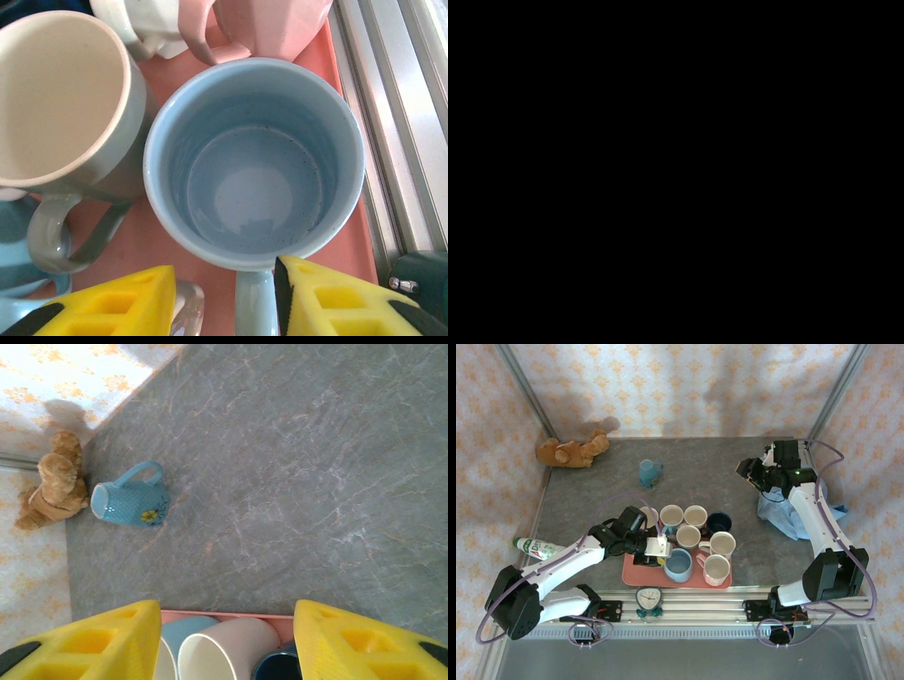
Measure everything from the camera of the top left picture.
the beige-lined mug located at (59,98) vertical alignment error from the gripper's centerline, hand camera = 0.04 meters up
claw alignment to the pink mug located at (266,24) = 0.02 meters to the right, 0.08 meters up
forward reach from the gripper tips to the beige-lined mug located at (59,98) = 0.06 meters
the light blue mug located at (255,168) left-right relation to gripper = right
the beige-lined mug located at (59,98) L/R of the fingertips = left
